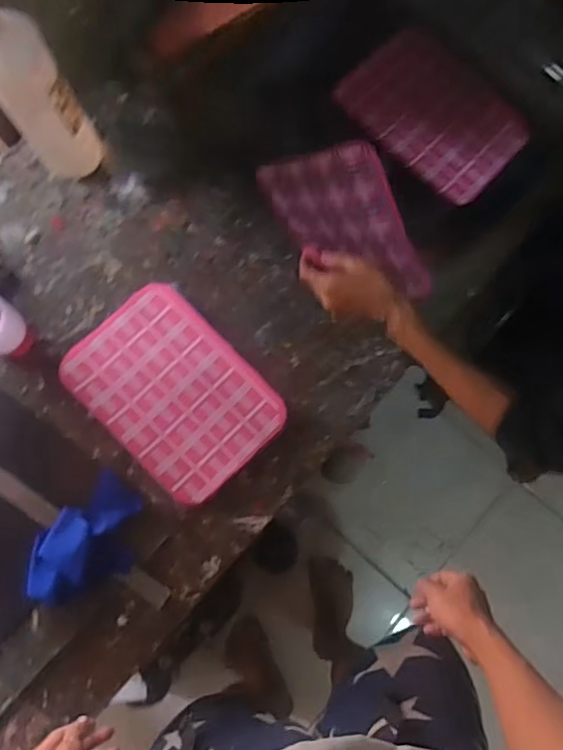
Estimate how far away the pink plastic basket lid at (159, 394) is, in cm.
76.7
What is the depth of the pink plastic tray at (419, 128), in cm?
89.3
